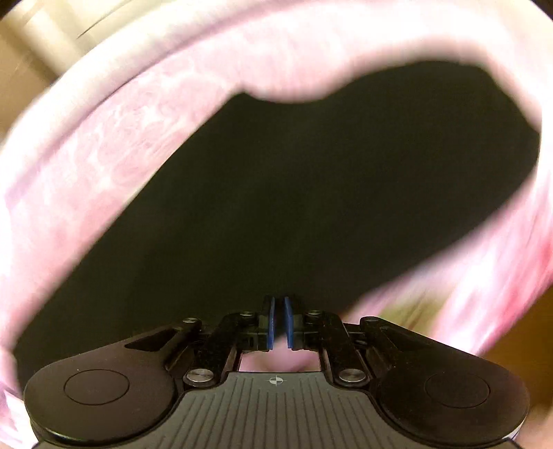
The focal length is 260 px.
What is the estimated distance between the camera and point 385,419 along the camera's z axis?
4.2 centimetres

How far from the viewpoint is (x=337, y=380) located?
0.184 feet

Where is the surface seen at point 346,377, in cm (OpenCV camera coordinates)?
(1.8, 3.4, 5.7)

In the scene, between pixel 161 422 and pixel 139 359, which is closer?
pixel 161 422

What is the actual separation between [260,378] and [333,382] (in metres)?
0.018

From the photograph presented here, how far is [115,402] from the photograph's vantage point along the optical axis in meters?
0.042

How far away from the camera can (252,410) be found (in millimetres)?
47

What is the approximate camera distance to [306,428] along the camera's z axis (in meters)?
0.042

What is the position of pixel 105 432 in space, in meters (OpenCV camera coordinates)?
(-0.034, 0.038, 0.032)

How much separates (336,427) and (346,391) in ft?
0.040

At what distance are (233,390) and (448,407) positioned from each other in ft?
0.166

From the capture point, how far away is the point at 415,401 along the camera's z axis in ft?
0.145

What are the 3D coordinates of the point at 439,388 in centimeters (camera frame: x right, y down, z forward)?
(4.0, 3.6, 4.6)

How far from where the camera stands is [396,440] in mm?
35

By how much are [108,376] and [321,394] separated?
0.054 meters

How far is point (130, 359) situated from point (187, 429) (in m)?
0.031

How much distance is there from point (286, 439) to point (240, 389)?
0.018 meters

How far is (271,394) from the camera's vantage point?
0.171ft

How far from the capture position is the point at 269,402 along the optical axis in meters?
0.049
